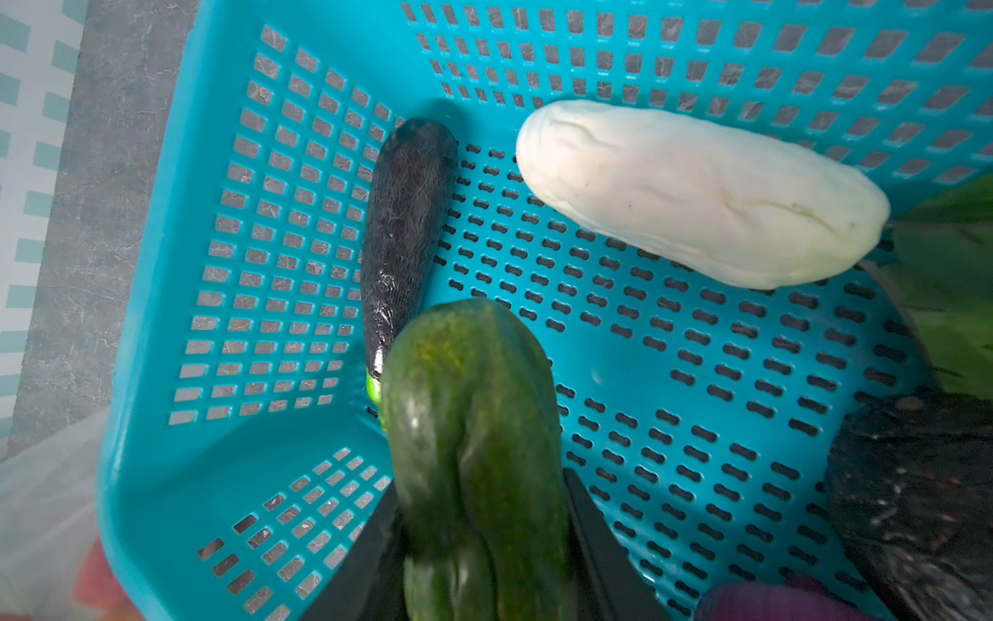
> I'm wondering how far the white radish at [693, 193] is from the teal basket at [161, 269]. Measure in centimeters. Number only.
19.9
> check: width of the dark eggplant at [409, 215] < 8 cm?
Yes
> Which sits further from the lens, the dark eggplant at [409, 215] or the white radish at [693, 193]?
dark eggplant
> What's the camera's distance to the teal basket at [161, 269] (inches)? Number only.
5.4
